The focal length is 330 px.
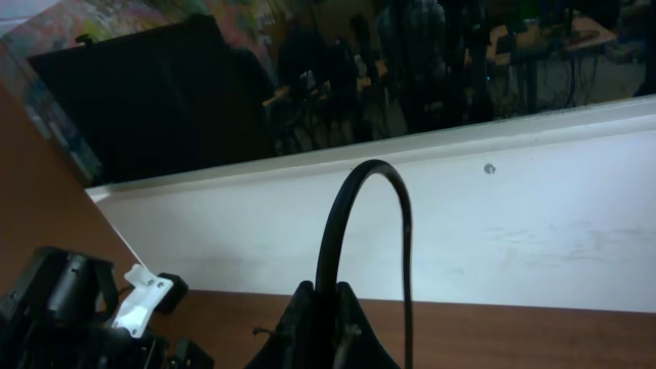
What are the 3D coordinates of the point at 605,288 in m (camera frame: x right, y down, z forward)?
(0.506, 0.191, 0.596)

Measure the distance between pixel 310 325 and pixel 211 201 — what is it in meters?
0.804

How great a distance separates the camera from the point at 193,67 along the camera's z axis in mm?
845

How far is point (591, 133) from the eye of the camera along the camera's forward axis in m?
0.478

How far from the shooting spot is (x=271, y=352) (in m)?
0.058

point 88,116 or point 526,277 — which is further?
point 88,116

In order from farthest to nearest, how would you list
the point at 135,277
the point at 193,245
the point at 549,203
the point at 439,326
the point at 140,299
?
the point at 193,245 > the point at 439,326 > the point at 549,203 > the point at 135,277 > the point at 140,299

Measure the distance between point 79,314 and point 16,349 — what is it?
0.046 meters

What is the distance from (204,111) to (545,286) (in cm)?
87.8

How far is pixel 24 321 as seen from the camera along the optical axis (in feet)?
0.942

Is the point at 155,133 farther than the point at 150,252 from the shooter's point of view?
No

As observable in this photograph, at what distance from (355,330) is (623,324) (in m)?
0.776

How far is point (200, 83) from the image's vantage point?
33.73 inches

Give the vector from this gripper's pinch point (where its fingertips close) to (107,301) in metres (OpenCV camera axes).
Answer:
(-0.219, 0.084, 0.236)

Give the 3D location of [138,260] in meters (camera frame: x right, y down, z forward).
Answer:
(-0.614, 0.256, 1.088)

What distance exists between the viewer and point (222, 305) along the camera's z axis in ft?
3.166

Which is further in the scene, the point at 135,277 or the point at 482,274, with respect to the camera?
the point at 482,274

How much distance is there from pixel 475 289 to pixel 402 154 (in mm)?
342

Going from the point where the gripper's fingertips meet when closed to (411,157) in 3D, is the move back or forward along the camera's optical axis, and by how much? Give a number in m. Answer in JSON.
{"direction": "forward", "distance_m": 0.495}

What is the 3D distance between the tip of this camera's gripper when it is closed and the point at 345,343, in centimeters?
3.5

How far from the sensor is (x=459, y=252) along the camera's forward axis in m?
0.658

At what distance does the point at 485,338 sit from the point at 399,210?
300mm

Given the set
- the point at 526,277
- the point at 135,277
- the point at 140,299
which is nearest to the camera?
the point at 140,299

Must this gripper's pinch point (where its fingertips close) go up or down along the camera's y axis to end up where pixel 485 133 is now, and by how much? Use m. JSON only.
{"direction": "up", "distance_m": 0.116}

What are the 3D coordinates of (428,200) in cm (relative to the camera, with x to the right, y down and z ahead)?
(19.3, 3.2, 62.0)

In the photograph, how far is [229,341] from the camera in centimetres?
83.9

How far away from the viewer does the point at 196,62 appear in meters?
0.835
